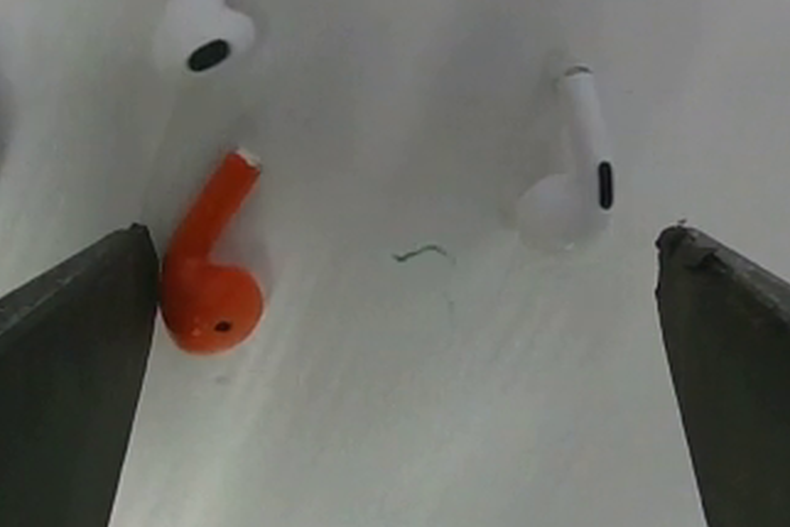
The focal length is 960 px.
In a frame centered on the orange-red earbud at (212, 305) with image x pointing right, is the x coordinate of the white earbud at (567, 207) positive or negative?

positive

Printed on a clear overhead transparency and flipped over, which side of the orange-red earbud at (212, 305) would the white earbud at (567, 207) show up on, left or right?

left

